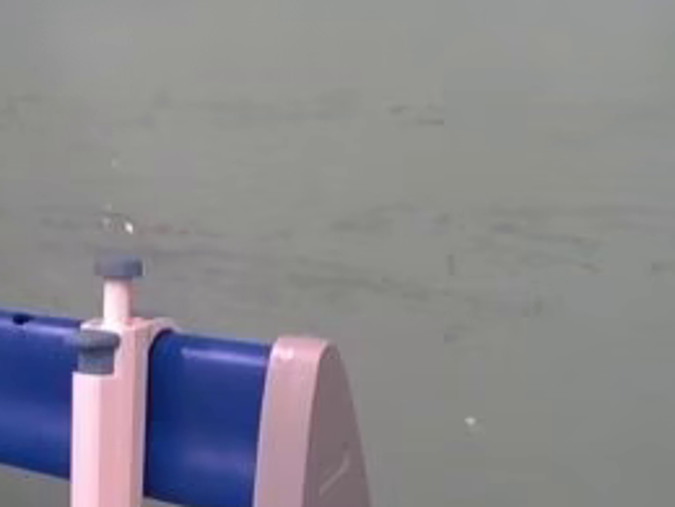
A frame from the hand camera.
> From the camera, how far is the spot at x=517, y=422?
Roughly 79.9cm.
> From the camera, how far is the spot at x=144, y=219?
It's 91.4cm away.
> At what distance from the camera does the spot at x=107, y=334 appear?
Approximately 38.5cm.
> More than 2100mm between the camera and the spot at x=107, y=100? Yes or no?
No.
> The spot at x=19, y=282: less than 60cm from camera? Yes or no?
No.
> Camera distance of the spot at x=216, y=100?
Depth: 84.7cm.
